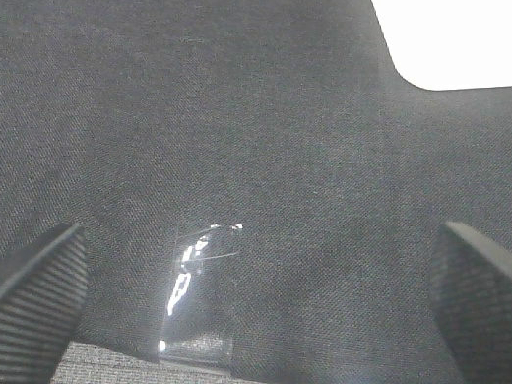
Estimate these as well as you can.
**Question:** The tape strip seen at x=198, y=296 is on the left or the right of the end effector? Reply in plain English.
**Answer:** Relative to my fingers, the tape strip seen at x=198, y=296 is on my left.

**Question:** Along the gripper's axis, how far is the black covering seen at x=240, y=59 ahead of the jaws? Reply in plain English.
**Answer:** The forward offset of the black covering seen at x=240, y=59 from the gripper's fingertips along the gripper's pointing direction is 12.9 in.

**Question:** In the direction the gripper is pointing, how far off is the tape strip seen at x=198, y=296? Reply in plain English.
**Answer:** Only counting the approach direction, the tape strip seen at x=198, y=296 is forward of the fingertip plane by 6.4 in.

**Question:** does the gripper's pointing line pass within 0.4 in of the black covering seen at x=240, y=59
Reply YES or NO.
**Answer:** NO

